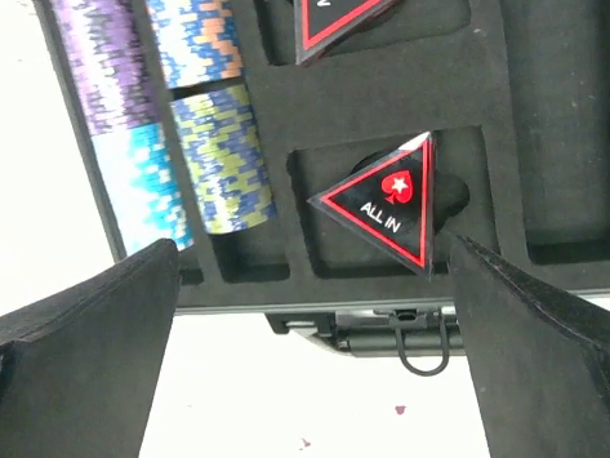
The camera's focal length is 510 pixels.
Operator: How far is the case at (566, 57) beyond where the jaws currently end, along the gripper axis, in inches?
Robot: 4
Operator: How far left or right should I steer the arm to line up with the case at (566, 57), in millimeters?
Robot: right 107
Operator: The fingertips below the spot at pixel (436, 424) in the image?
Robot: no
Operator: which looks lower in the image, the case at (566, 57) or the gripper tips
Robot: the gripper tips
